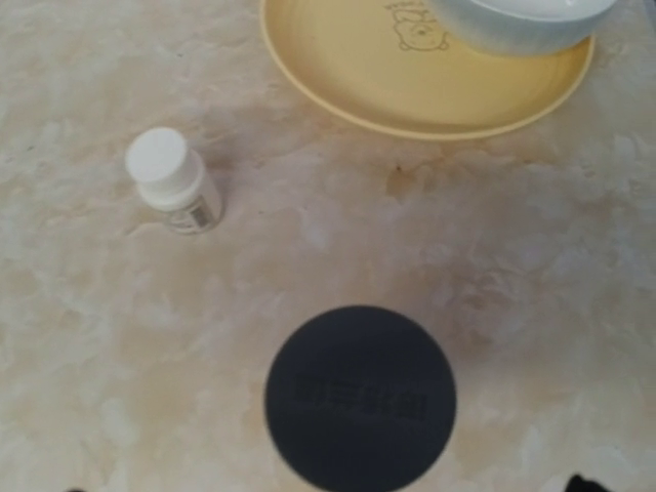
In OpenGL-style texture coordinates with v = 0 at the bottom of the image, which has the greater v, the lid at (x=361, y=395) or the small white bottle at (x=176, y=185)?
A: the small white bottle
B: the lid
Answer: A
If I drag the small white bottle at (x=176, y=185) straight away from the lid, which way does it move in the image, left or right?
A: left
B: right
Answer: A
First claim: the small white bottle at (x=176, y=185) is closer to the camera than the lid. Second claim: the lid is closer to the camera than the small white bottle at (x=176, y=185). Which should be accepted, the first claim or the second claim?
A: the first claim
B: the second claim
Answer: B
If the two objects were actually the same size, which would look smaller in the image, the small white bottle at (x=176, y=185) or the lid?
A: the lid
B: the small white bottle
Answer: B
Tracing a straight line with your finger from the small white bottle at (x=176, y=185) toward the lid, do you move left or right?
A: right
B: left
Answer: A
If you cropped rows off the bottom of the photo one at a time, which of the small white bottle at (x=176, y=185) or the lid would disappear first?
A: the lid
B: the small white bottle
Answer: A
